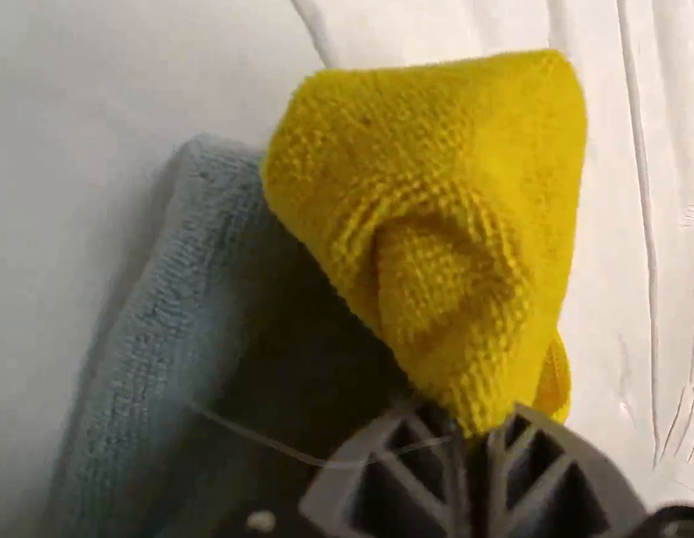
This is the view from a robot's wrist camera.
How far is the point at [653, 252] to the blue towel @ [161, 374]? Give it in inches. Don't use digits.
Twenty inches
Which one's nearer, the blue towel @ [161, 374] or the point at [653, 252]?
The blue towel @ [161, 374]
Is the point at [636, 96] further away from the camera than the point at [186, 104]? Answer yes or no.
Yes
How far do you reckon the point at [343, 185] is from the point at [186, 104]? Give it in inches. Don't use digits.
Three inches
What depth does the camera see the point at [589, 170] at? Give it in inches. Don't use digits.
Fourteen inches
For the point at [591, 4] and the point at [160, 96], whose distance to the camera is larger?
The point at [591, 4]
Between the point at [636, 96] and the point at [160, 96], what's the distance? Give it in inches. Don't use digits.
Fourteen inches
